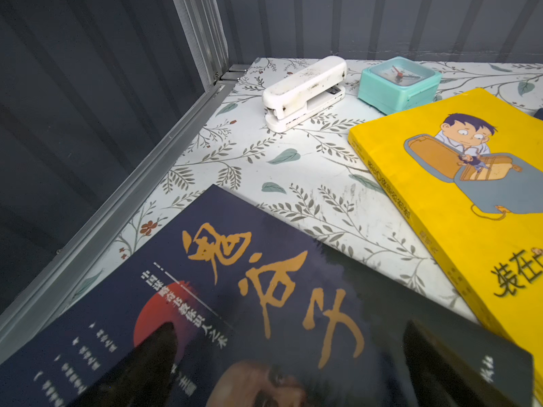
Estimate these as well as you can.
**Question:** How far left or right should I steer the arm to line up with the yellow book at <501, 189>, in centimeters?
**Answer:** right 15.0

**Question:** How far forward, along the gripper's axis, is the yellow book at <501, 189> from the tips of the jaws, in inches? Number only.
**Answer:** 3.4

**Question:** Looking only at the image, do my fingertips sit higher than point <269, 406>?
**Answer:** yes

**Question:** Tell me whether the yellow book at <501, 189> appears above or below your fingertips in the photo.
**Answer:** above

